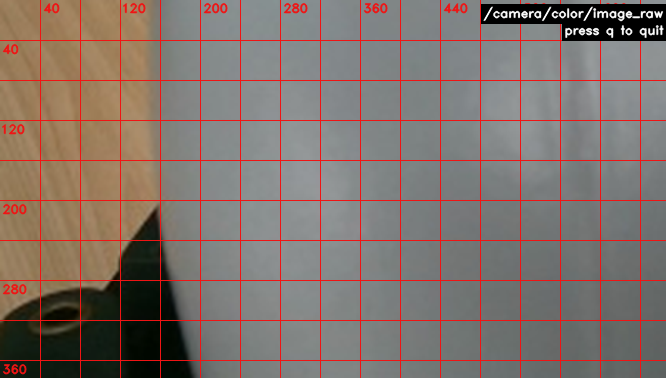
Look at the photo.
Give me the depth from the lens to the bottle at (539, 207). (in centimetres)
In this image, the depth of the bottle at (539, 207) is roughly 5.2 centimetres.
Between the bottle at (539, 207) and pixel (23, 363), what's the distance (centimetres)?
Straight-line distance, the bottle at (539, 207) to pixel (23, 363): 5.2 centimetres.
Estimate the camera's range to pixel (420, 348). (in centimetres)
Pixel (420, 348) lies at roughly 5.3 centimetres from the camera.
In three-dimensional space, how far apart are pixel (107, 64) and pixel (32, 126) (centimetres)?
In the real scene, pixel (107, 64) and pixel (32, 126) are separated by 4.4 centimetres, point to point.
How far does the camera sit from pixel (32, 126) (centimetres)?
Pixel (32, 126) lies at roughly 30.7 centimetres from the camera.
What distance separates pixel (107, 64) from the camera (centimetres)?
The image puts pixel (107, 64) at a depth of 32.5 centimetres.
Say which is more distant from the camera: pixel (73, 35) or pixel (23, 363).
Ranking pixel (73, 35) and pixel (23, 363) by depth, the farther comes out as pixel (73, 35).
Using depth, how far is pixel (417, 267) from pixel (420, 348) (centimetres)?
The distance separating pixel (417, 267) and pixel (420, 348) is roughly 0.6 centimetres.
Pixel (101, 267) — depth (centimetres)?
The image puts pixel (101, 267) at a depth of 26.4 centimetres.
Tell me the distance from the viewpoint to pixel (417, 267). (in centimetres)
From where the picture was taken, pixel (417, 267) is about 5.3 centimetres away.
